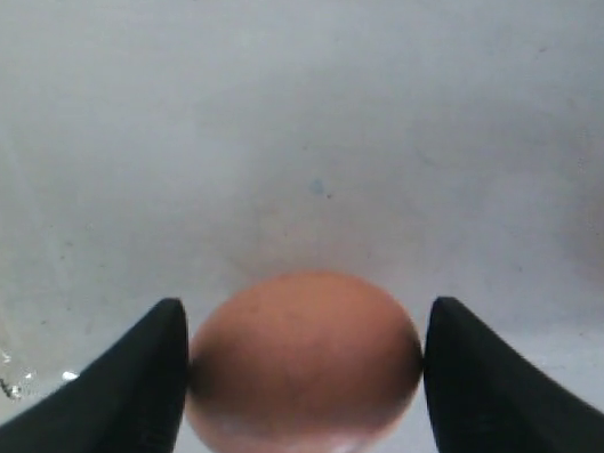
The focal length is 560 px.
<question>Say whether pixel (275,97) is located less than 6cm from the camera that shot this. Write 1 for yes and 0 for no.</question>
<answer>0</answer>
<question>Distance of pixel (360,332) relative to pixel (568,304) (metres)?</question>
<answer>0.07m</answer>
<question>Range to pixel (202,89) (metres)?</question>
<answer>0.14m</answer>
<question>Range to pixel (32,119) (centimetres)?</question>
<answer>15cm</answer>
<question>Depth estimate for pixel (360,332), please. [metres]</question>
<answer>0.11m</answer>
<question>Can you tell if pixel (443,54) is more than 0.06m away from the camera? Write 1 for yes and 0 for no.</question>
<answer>1</answer>
